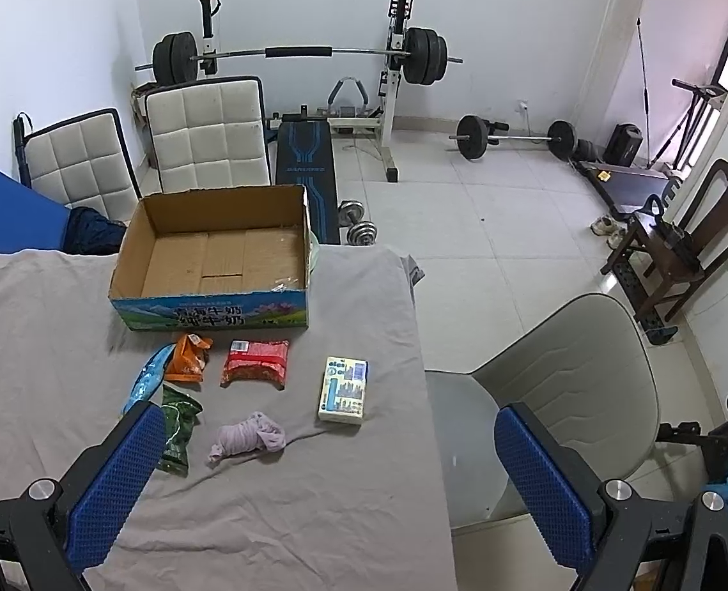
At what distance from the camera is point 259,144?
4.055ft

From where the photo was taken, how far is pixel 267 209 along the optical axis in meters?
0.762

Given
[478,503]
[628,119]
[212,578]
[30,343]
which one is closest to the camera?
[212,578]

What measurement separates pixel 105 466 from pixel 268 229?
75.4 cm

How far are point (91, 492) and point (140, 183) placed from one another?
7.883 ft

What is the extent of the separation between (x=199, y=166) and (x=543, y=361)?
1.223 metres

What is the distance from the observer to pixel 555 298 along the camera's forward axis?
1.767 metres

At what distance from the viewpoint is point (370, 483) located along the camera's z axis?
536mm

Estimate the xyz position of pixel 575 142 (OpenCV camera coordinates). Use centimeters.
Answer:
(158.0, -111.1, 244.6)

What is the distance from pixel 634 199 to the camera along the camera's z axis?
2339 millimetres

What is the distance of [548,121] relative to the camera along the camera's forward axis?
2543 mm

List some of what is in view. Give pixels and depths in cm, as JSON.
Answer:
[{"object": "crumpled lilac cloth", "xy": [248, 436], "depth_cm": 52.1}, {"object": "barbell rack", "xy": [300, 52], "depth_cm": 170.2}, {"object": "green packet", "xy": [177, 427], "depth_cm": 50.9}, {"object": "red packet", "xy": [257, 361], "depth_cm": 61.0}, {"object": "white carton", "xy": [344, 391], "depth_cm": 57.8}, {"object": "grey chair", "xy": [557, 407], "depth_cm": 73.2}]

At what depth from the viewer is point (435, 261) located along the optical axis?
5.938 ft

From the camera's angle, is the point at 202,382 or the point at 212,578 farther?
the point at 202,382

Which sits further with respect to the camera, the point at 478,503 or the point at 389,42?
the point at 389,42

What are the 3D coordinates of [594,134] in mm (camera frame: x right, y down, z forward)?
(1873, -1269, 2581)

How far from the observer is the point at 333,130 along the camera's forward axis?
2365 mm

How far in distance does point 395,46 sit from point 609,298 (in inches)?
69.47
